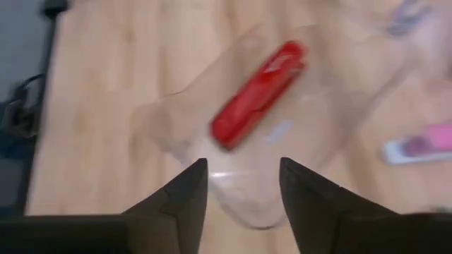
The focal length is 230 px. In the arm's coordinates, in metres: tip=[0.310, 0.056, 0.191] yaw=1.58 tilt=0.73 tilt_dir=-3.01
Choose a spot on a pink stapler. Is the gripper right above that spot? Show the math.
Pink stapler: at (426, 147)
Going straight down, the gripper lands at: (248, 199)
Offset right in the picture ≈ 0.185 m
Offset up in the picture ≈ 0.046 m
Picture right, in the arm's axes = (cos(yaw), sin(yaw)) = (cos(1.58), sin(1.58)) = (-0.009, 1.000)
Picture up, in the arm's axes = (-sin(yaw), cos(yaw)) = (-1.000, -0.009)
Move = offset right × picture right + offset up × picture up = 0.185 × (-0.009, 1.000) + 0.046 × (-1.000, -0.009) = (-0.048, 0.185) m
Target = tip + move = (0.310, 0.056) + (-0.048, 0.185) = (0.262, 0.241) m
Length of the move = √((-0.048)² + 0.185²) = 0.191 m
Lined up (within 0.02 m)? 0.191 ≥ 0.02, so no
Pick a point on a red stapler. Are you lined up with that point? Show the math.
Red stapler: at (242, 113)
Going straight down, the gripper lands at: (248, 199)
Offset right in the picture ≈ -0.004 m
Offset up in the picture ≈ 0.099 m
Picture right, in the arm's axes = (cos(yaw), sin(yaw)) = (cos(1.58), sin(1.58)) = (-0.009, 1.000)
Picture up, in the arm's axes = (-sin(yaw), cos(yaw)) = (-1.000, -0.009)
Move = offset right × picture right + offset up × picture up = -0.004 × (-0.009, 1.000) + 0.099 × (-1.000, -0.009) = (-0.099, -0.005) m
Target = tip + move = (0.310, 0.056) + (-0.099, -0.005) = (0.211, 0.051) m
Length of the move = √((-0.099)² + (-0.005)²) = 0.099 m
Lined up (within 0.02 m)? 0.099 ≥ 0.02, so no
